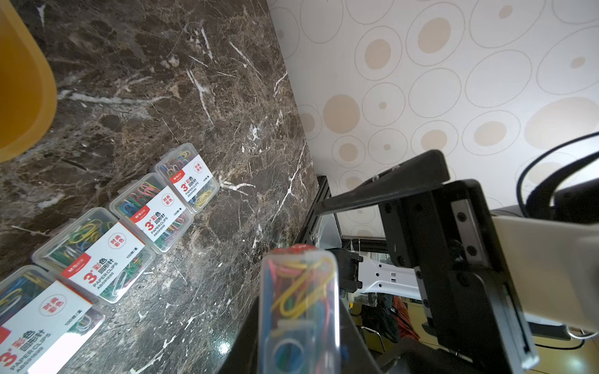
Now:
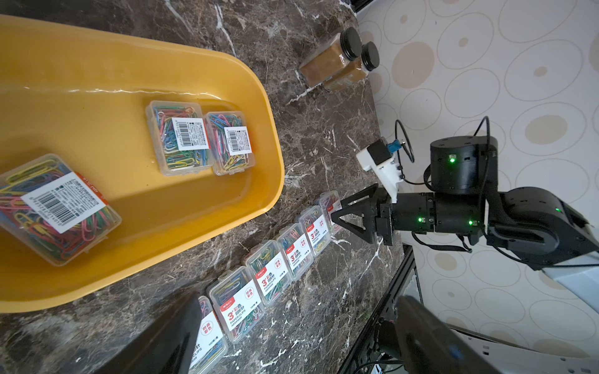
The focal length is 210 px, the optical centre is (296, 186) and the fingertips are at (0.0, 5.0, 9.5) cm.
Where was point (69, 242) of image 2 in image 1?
out of view
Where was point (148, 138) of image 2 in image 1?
out of view
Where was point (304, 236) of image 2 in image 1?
[168, 189]
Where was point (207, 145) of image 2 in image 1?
out of view
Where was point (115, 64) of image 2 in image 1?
out of view
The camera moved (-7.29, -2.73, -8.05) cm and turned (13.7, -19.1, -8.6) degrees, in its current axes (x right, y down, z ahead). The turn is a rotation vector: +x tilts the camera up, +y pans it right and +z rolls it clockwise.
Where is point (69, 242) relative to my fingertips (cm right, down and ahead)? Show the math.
In image 1: out of view, so can't triangulate
Depth by eye ≈ 16.0 cm
Right of the camera ≈ -17.4 cm
Down from the camera ≈ 4.0 cm
Offset = (right, down, depth) − fingertips = (-17.4, 4.0, 16.0) − (0.0, 5.0, 9.5) = (-17.4, -1.0, 6.5) cm
If I closed now, would that point be between the fingertips? no
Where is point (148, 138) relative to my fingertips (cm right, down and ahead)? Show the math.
In image 1: out of view, so can't triangulate
Depth by eye ≈ 21.9 cm
Right of the camera ≈ -15.5 cm
Down from the camera ≈ -4.8 cm
Offset = (right, down, depth) − fingertips = (-15.5, -4.8, 21.9) − (0.0, 5.0, 9.5) = (-15.5, -9.8, 12.4) cm
If I closed now, would that point be between the fingertips? no
